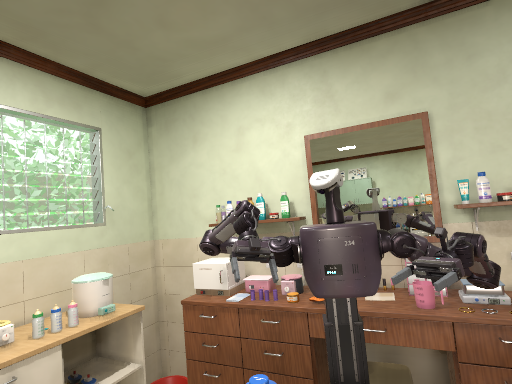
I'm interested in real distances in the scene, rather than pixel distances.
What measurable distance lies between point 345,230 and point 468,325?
2.736 ft

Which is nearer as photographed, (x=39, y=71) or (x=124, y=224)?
(x=39, y=71)

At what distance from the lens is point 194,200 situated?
2685 mm

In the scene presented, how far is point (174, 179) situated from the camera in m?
2.791

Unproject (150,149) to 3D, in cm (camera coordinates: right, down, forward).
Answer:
(-101.5, -40.9, 293.2)

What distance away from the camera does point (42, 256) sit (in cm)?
199.9

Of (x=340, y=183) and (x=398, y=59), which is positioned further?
(x=398, y=59)

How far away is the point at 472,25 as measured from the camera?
5.952ft

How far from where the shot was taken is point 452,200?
6.022ft

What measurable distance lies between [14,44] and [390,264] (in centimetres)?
276.9

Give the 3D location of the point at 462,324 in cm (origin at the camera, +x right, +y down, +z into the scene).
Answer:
(94.8, 60.8, 140.0)

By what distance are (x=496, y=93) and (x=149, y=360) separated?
323.0 cm

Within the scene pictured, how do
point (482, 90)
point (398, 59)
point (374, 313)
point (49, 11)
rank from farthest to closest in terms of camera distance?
point (398, 59)
point (482, 90)
point (49, 11)
point (374, 313)

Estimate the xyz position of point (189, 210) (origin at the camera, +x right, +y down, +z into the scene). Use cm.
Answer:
(-59.0, 16.4, 270.6)

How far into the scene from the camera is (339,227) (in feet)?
3.704

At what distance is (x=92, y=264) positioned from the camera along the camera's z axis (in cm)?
230.3

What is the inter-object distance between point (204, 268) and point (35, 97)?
1642 millimetres

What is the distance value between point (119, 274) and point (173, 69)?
171.4 cm

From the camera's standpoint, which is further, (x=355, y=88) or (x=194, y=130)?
(x=194, y=130)

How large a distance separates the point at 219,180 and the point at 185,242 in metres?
0.649

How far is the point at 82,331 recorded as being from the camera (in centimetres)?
166.5

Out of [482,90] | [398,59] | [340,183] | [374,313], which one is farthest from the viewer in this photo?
[398,59]

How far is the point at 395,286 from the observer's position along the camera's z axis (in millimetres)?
1960
